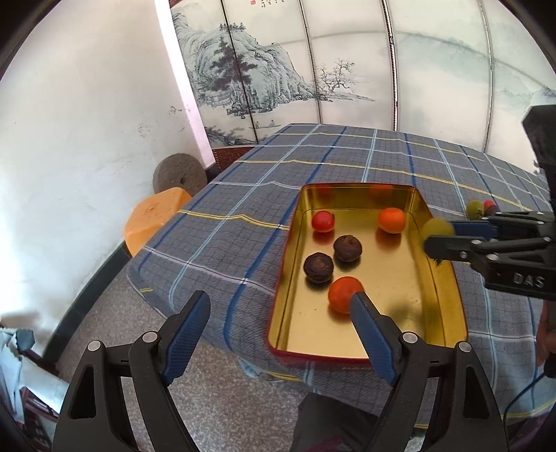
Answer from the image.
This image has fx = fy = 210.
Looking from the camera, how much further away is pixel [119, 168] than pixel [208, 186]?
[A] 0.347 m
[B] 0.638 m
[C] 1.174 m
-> B
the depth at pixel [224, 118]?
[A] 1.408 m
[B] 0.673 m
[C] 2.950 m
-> A
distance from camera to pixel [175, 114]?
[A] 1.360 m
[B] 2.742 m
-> A
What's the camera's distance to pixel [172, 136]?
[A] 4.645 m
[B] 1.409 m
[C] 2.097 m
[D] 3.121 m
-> B
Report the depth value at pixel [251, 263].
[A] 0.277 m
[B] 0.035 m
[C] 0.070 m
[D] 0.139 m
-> A
